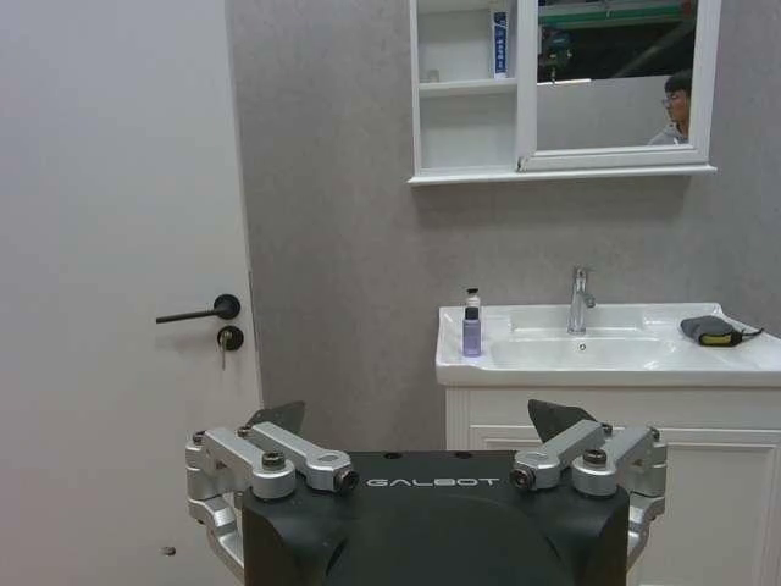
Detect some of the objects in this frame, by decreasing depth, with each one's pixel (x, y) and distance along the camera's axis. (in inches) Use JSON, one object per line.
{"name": "silver faucet", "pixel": [582, 299], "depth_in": 53.3}
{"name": "white sink", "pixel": [622, 346], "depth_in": 52.0}
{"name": "gray cloth pouch", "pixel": [708, 331], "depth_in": 47.8}
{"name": "purple bottle", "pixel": [471, 324], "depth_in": 46.6}
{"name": "white door", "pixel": [126, 318], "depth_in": 38.1}
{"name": "black door handle", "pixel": [226, 307], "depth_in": 37.3}

